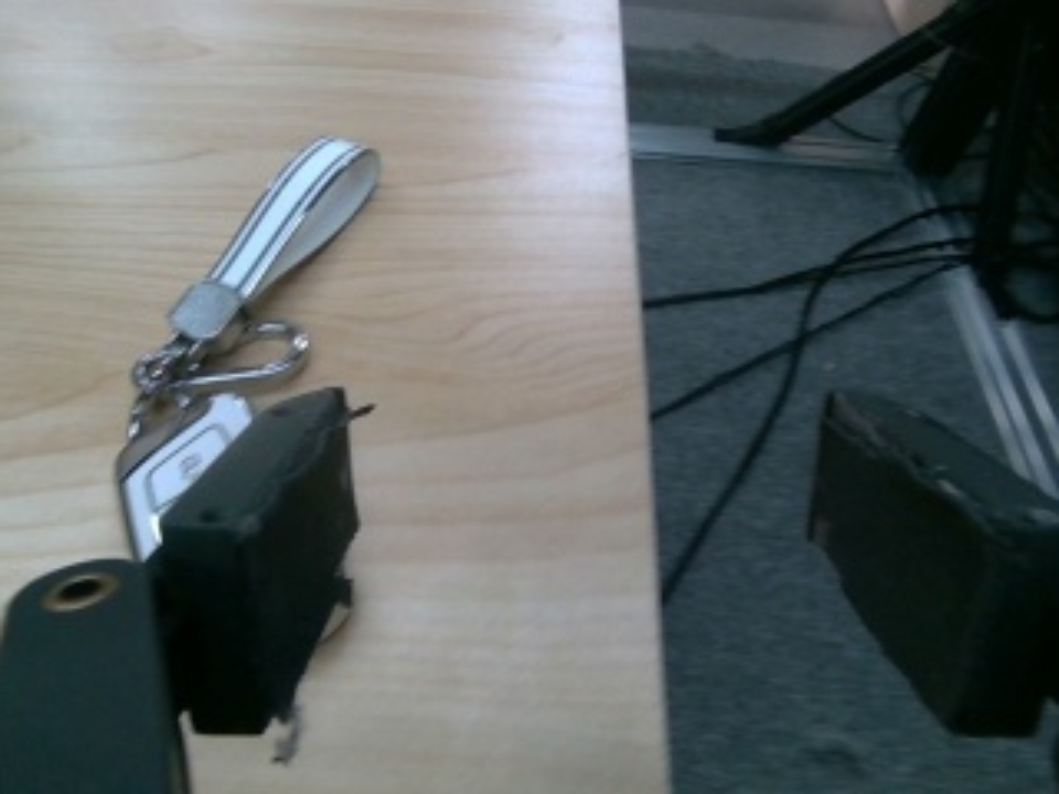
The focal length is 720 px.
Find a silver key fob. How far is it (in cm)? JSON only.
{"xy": [167, 454], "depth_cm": 16.7}
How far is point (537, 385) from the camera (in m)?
0.201
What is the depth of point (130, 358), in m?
0.201
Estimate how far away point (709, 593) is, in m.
0.821
